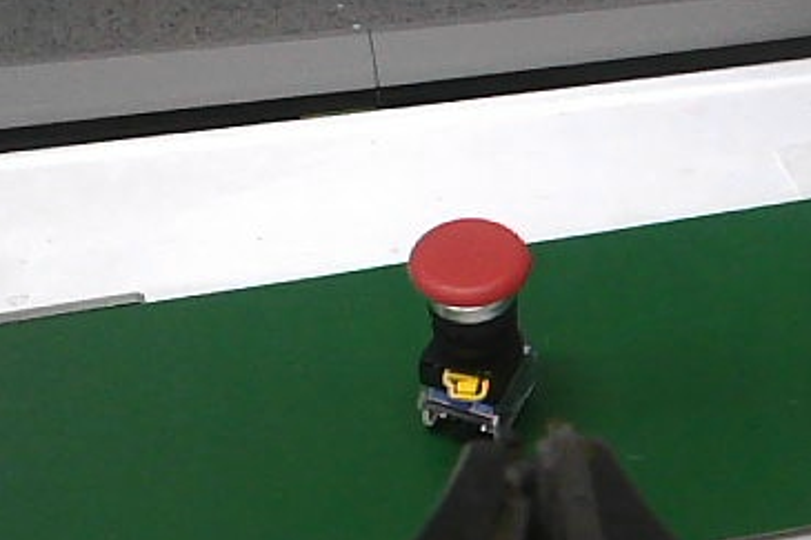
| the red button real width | 3.7 cm |
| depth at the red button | 33.2 cm |
